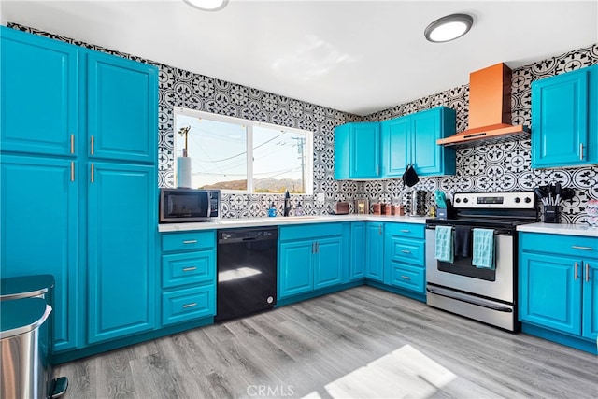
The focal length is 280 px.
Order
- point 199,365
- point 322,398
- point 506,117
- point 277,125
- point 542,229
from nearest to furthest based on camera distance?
point 322,398
point 199,365
point 542,229
point 506,117
point 277,125

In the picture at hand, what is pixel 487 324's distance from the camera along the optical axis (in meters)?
2.53

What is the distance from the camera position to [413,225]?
3146 mm

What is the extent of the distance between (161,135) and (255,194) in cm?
121

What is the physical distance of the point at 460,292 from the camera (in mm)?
2717

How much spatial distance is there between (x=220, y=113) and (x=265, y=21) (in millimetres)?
1310

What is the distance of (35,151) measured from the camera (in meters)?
1.77

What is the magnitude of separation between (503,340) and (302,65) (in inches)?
117

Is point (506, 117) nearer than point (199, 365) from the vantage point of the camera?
No

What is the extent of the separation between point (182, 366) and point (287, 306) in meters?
1.28

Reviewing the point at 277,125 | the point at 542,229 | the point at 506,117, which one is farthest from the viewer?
the point at 277,125

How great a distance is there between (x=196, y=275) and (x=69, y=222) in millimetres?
969

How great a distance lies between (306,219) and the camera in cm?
318

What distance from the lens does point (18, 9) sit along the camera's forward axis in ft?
6.53

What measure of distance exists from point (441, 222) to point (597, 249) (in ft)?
3.62

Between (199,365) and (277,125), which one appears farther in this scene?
(277,125)

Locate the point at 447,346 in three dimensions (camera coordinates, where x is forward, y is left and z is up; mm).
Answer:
(2143, -1130, -1119)

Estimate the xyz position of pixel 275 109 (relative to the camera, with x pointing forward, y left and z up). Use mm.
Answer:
(3607, 306, 1152)

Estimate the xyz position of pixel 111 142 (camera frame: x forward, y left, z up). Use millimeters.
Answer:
(2020, 1348, 410)

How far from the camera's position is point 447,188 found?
3506mm

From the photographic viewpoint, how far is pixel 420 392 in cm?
162

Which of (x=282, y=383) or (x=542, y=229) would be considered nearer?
(x=282, y=383)

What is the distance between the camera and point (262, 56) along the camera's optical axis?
2.59 metres
